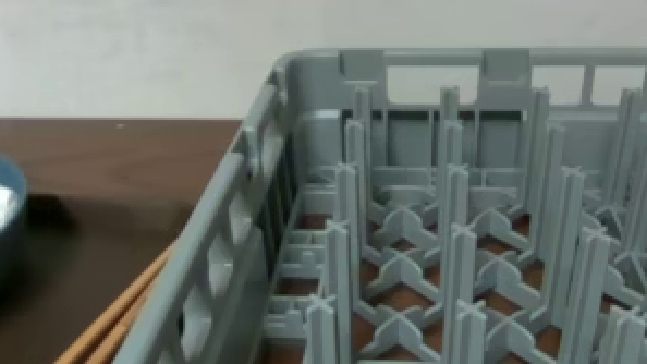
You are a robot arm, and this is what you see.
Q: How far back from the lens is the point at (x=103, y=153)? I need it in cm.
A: 59.0 cm
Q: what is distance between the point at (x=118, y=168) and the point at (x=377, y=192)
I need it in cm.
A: 21.6 cm
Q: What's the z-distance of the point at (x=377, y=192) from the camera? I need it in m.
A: 0.479 m
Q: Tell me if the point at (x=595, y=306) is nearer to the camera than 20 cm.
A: No
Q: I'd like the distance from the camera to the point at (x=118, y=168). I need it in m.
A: 0.563 m
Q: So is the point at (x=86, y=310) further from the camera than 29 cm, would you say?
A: Yes
